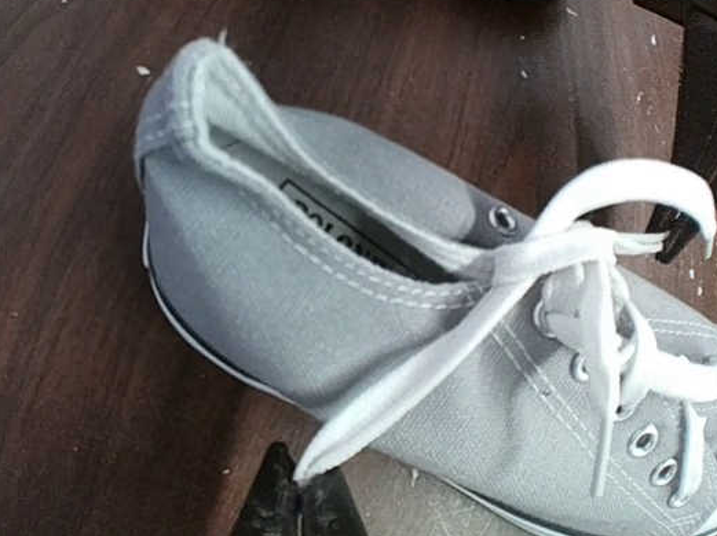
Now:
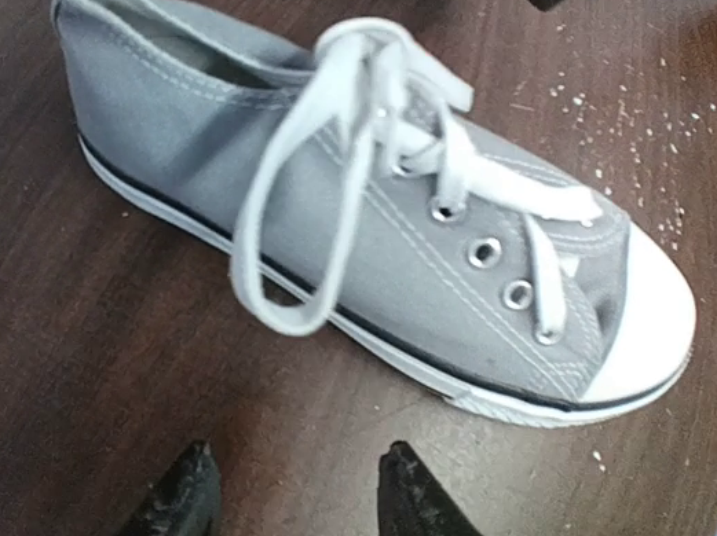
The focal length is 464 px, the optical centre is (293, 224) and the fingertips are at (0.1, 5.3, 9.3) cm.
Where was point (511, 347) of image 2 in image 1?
[647, 515]
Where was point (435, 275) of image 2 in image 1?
[599, 470]
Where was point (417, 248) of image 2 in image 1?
[587, 447]
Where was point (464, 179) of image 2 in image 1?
[647, 381]
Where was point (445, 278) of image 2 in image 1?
[608, 471]
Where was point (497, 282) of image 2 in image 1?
[651, 465]
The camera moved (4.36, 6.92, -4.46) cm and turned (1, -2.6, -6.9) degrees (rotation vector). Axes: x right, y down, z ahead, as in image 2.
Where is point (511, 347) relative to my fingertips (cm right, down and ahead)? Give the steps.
Same point in image 1: (647, 515)
Lens distortion: too large to triangulate
Depth ≈ 12.6 cm
Right of the camera ≈ 6.6 cm
Down from the camera ≈ 3.7 cm
From the fingertips = (right, down, depth) − fingertips = (6.6, 3.7, 12.6) − (0.1, 5.3, 9.3) = (6.5, -1.6, 3.3) cm
Would closing now pinch that exact spot? no
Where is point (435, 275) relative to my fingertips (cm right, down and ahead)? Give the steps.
Same point in image 1: (599, 470)
Lens distortion: too large to triangulate
Depth ≈ 12.7 cm
Right of the camera = (x − centre x) × depth ÷ focal length = (435 − 293) × 12.7 ÷ 464 = 3.9 cm
Down from the camera = (y − centre y) × depth ÷ focal length = (275 − 224) × 12.7 ÷ 464 = 1.4 cm
From the fingertips = (right, down, depth) − fingertips = (3.9, 1.4, 12.7) − (0.1, 5.3, 9.3) = (3.8, -3.9, 3.4) cm
Would closing now pinch that exact spot? no
